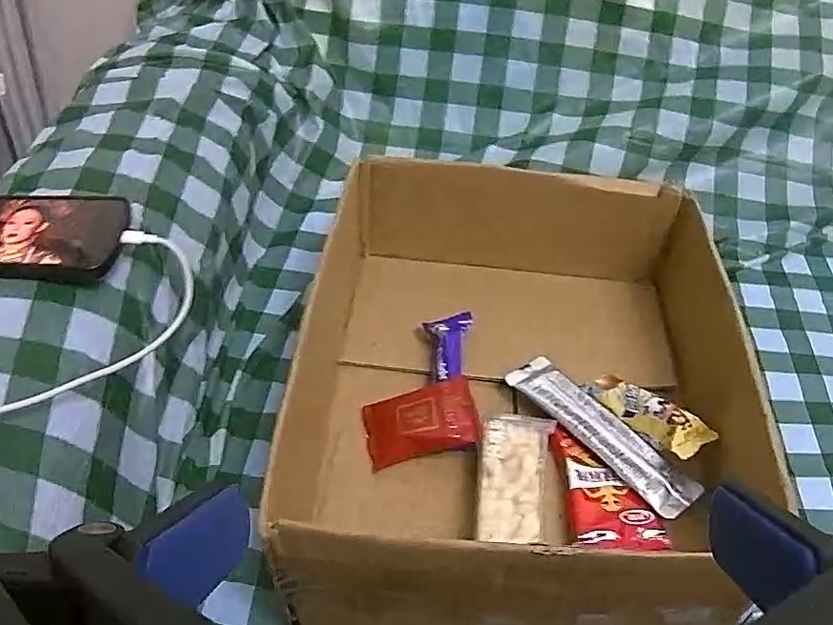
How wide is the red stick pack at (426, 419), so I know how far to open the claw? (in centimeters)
around 4.5 cm
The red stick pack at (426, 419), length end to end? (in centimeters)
around 7.8 cm
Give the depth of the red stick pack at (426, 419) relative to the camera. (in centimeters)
around 46.9 cm
